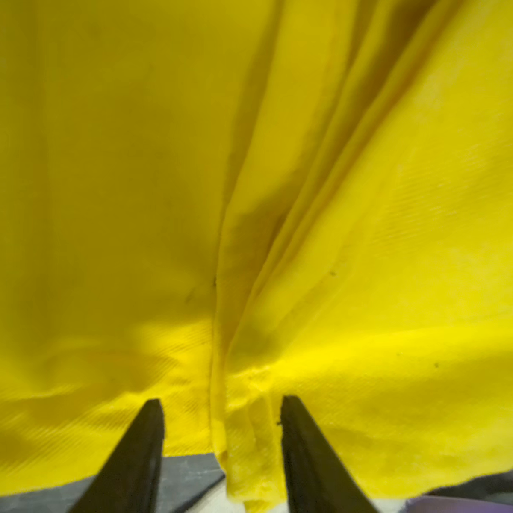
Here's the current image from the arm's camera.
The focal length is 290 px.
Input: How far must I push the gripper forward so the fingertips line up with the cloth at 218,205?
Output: Close to 31 mm.
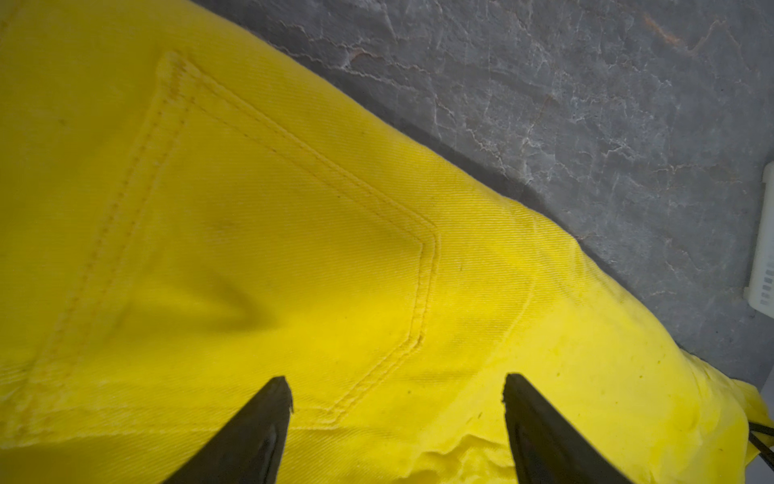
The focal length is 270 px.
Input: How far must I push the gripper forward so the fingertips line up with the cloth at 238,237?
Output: Close to 30 mm.
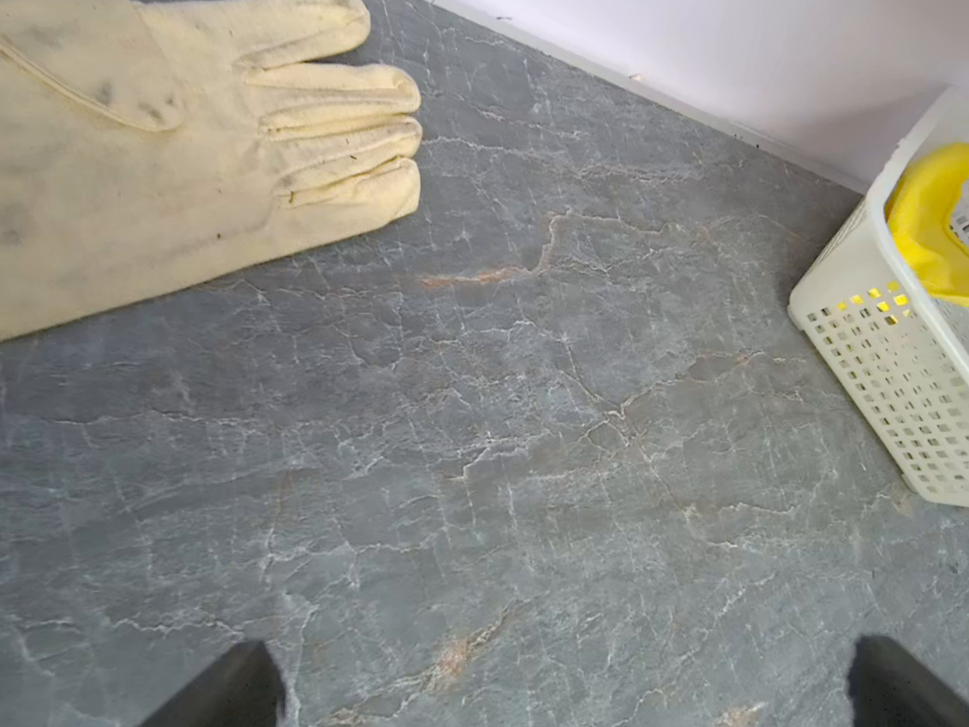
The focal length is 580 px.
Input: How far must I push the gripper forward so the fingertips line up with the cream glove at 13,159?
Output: Close to 168 mm.
